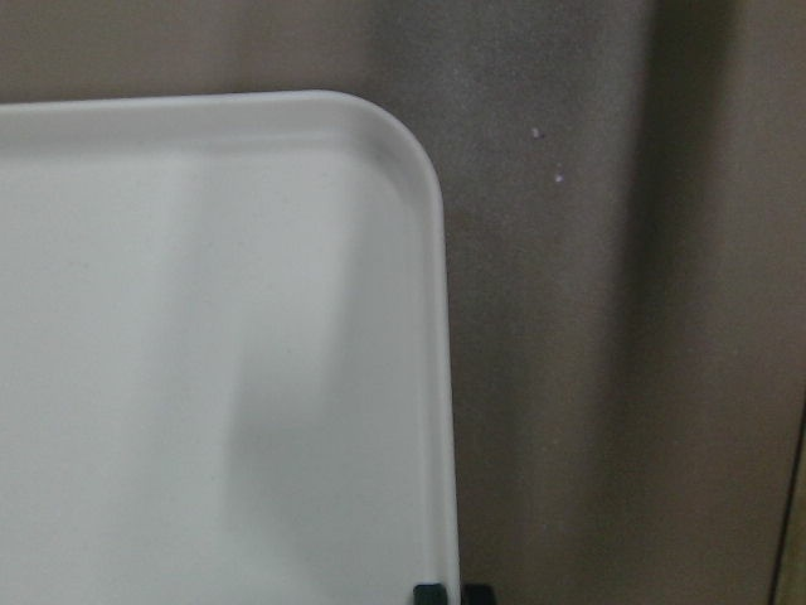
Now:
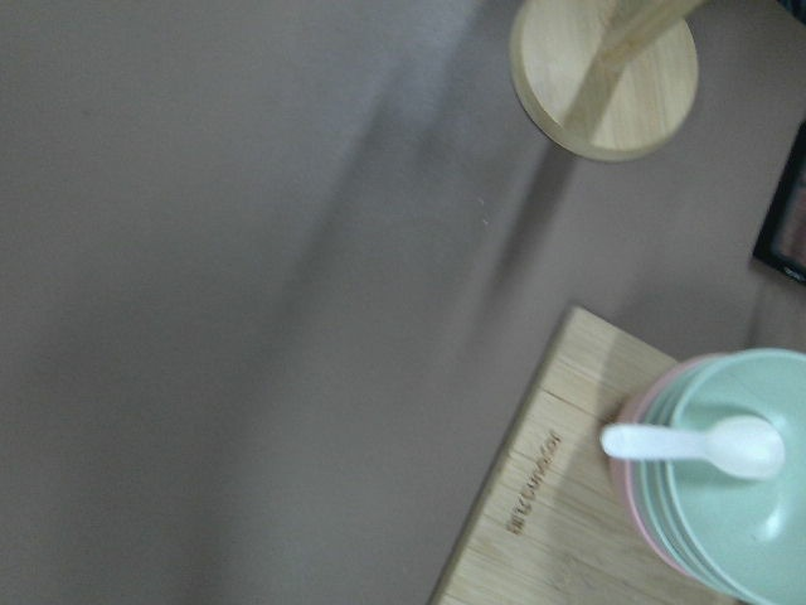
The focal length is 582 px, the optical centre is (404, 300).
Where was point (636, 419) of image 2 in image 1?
out of view
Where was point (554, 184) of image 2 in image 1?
[702, 44]
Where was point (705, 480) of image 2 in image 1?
out of view
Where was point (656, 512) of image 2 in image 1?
out of view
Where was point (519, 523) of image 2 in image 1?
out of view
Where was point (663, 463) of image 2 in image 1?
out of view
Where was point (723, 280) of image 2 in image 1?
out of view
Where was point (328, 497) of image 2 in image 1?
out of view
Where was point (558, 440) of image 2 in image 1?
out of view
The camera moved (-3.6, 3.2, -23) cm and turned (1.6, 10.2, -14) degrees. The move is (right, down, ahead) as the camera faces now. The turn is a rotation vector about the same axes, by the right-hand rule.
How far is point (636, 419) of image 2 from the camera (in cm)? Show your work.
In image 1: out of view, so can't triangulate
Depth by eye ≈ 33.6 cm
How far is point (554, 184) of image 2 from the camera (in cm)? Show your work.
In image 1: (702, 44)
Lens distortion: small
With the camera's turn undone = (702, 44) rotated by (-1.6, -10.2, 14) degrees = (625, 142)
Parallax in x = 625 - 554 = 71 px
Pixels from centre = 625 - 404 = 221 px
Depth = (focal length · move right - pixels from centre · move ahead) / parallax = (582 · (-3.6) - 221 · (-23)) / 71 = (-2095.2 - (-5083)) / 71 = 2987.8 / 71 = 42.1 cm
